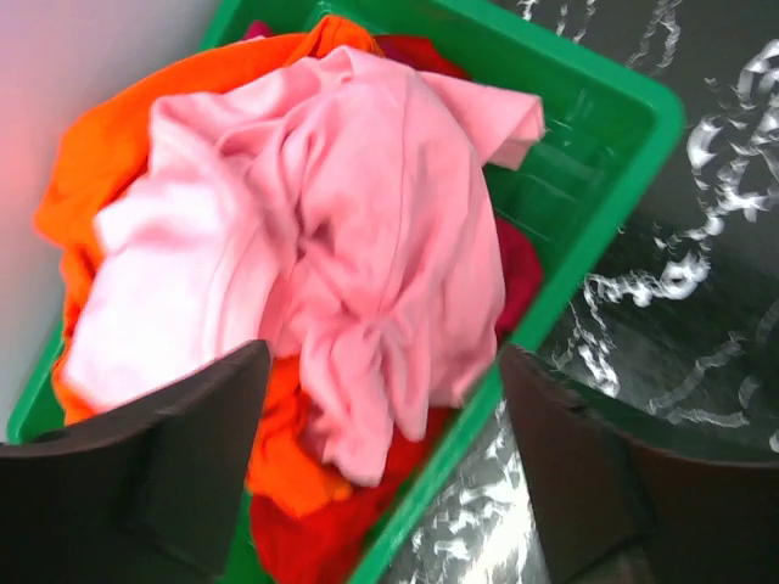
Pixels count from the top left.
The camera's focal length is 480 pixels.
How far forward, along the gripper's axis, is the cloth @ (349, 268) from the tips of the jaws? 5.7 centimeters
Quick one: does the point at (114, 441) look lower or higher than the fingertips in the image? lower
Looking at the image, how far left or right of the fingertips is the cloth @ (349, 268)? left: 1.6 centimeters
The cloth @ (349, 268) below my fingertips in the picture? no
